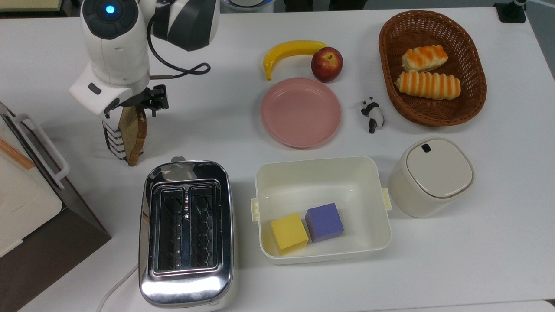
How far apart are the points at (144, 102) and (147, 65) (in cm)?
15.0
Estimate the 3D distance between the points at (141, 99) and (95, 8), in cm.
22.9
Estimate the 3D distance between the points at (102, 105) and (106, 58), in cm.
10.4
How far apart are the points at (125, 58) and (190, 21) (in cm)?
11.0
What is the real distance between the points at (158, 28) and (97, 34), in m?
0.107
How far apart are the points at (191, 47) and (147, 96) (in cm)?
17.6
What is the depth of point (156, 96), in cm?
75.2
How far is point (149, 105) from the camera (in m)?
0.766
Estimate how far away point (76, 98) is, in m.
0.610
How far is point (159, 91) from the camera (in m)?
0.743
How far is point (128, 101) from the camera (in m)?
0.685
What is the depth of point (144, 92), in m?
0.697
